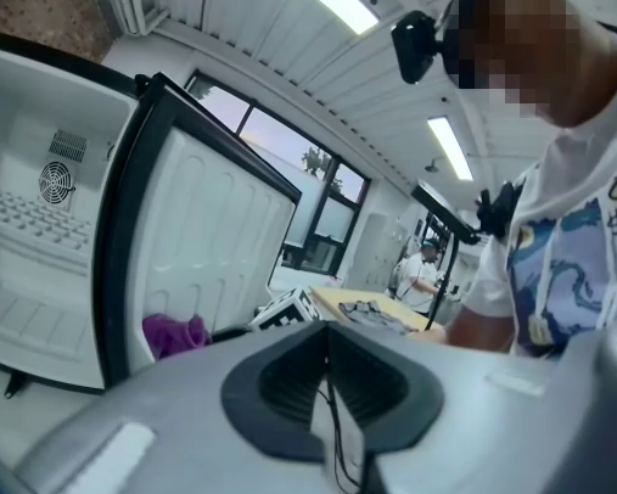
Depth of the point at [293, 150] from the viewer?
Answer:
approx. 2.33 metres
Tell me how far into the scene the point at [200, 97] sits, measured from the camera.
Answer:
approx. 1.58 metres
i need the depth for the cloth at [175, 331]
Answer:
approx. 0.20 metres
